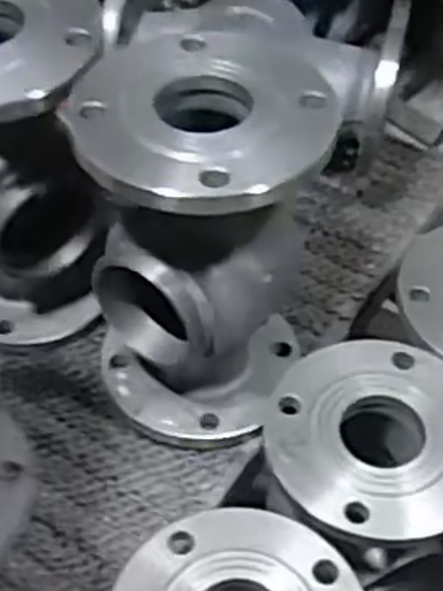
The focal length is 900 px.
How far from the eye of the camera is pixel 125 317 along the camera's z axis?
0.715m

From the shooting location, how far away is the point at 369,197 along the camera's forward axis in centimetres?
96.6

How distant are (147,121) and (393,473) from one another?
314 millimetres

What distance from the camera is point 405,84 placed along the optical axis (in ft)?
4.475

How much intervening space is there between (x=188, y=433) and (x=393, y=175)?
398 millimetres

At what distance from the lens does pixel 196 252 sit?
64.6 cm

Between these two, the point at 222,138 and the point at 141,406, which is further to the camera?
the point at 141,406

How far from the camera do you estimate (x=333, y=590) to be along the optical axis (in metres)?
0.598

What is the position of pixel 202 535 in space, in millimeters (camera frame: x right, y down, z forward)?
(-13, 172, 632)

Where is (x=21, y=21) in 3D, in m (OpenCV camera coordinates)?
(-0.145, -0.196, 0.679)

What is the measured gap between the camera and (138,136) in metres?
0.598

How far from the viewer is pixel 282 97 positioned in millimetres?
621

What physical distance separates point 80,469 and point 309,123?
1.103 feet

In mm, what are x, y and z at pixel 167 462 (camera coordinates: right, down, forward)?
(-46, 142, 752)

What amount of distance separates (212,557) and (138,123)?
0.959ft

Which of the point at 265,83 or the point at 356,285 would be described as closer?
the point at 265,83

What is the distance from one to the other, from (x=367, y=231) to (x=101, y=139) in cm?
41.5

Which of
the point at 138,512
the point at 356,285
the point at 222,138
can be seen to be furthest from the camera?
the point at 356,285

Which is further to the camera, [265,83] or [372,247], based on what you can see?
[372,247]

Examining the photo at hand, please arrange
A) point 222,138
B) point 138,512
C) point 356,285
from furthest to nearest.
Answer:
1. point 356,285
2. point 138,512
3. point 222,138

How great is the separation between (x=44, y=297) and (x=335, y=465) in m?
0.328

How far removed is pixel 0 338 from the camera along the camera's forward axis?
0.808 m

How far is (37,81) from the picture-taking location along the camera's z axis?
685mm
